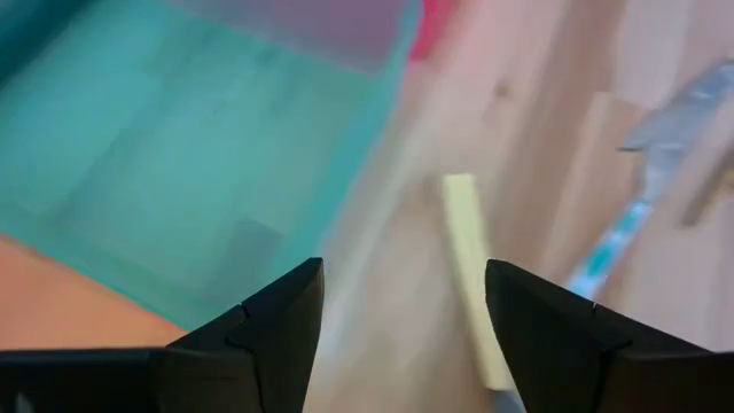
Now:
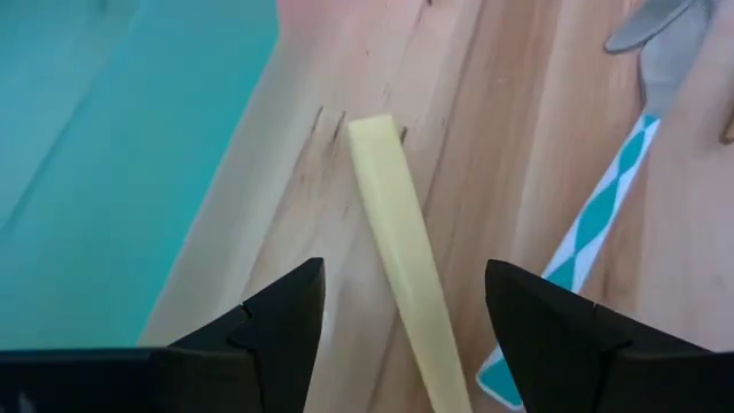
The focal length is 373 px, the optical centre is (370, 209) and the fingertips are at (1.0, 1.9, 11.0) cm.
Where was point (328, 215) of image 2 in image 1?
[415, 243]
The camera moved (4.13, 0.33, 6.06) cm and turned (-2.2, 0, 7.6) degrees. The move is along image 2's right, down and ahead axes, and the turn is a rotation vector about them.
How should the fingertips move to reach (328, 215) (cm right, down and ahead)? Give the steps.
In image 1: (415, 243)
Lens distortion: small
With the camera's turn undone = (415, 243) rotated by (2.2, 0, -7.6) degrees = (418, 222)
Parallax in x = 418 - 328 = 90 px
Pixels from centre = 418 - 370 = 48 px
Depth = (focal length * move right - pixels from centre * move ahead) / parallax = (373 * 4.13 - 48 * 6.06) / 90 = (1540.49 - 290.88) / 90 = 1249.61 / 90 = 13.9 cm
Right of the camera = (x - centre x) * depth / focal length = (328 - 370) * 13.9 / 373 = -1.6 cm
Down from the camera = (y - centre y) * depth / focal length = (215 - 209) * 13.9 / 373 = 0.2 cm
Offset = (right, down, depth) - fingertips = (-1.6, 0.2, 13.9) - (1.0, 1.9, 11.0) = (-2.6, -1.7, 2.9) cm
Between the fingers? no
